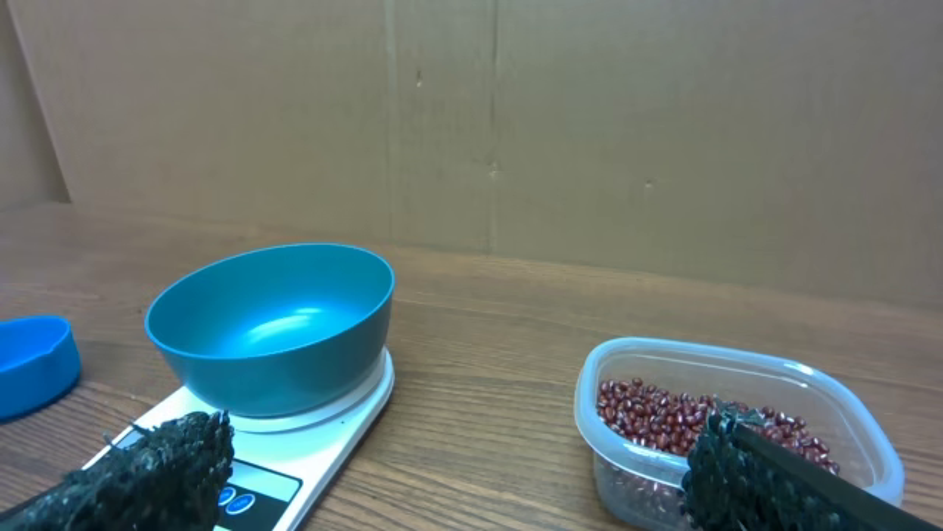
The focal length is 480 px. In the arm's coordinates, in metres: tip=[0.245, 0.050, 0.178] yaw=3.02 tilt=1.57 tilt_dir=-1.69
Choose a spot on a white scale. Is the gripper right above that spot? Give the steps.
White scale: pixel (292, 449)
Where the gripper would land: below the picture
Gap right in the picture: about -0.115 m
Gap up in the picture: about 0.159 m
Picture right, in the arm's axes = (cos(yaw), sin(yaw)) = (cos(3.02), sin(3.02)) = (-0.993, 0.121)
Picture up, in the arm's axes = (-sin(yaw), cos(yaw)) = (-0.121, -0.993)
Move = gap right * picture right + gap up * picture up = -0.115 * (-0.993, 0.121) + 0.159 * (-0.121, -0.993) = (0.095, -0.172) m
Target = tip + move = (0.245, 0.050) + (0.095, -0.172) = (0.340, -0.122) m
Length of the move = sqrt(0.095^2 + (-0.172)^2) = 0.196 m
Lined up (within 0.02 m)? 0.196 >= 0.02, so no
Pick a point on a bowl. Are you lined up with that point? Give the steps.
Bowl: pixel (267, 326)
Where the gripper would land: below the picture
Gap right in the picture: about -0.171 m
Gap up in the picture: about 0.272 m
Picture right, in the arm's axes = (cos(yaw), sin(yaw)) = (cos(3.02), sin(3.02)) = (-0.993, 0.121)
Picture up, in the arm's axes = (-sin(yaw), cos(yaw)) = (-0.121, -0.993)
Move = gap right * picture right + gap up * picture up = -0.171 * (-0.993, 0.121) + 0.272 * (-0.121, -0.993) = (0.137, -0.291) m
Target = tip + move = (0.245, 0.050) + (0.137, -0.291) = (0.382, -0.241) m
Length of the move = sqrt(0.137^2 + (-0.291)^2) = 0.322 m
Lined up (within 0.02 m)? 0.322 >= 0.02, so no
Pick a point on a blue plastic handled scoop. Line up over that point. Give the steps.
Blue plastic handled scoop: pixel (40, 366)
Where the gripper would land: below the picture
Gap right in the picture: about -0.333 m
Gap up in the picture: about 0.225 m
Picture right, in the arm's axes = (cos(yaw), sin(yaw)) = (cos(3.02), sin(3.02)) = (-0.993, 0.121)
Picture up, in the arm's axes = (-sin(yaw), cos(yaw)) = (-0.121, -0.993)
Move = gap right * picture right + gap up * picture up = -0.333 * (-0.993, 0.121) + 0.225 * (-0.121, -0.993) = (0.303, -0.264) m
Target = tip + move = (0.245, 0.050) + (0.303, -0.264) = (0.548, -0.214) m
Length of the move = sqrt(0.303^2 + (-0.264)^2) = 0.402 m
Lined up already (within 0.02 m)? 0.402 >= 0.02, so no
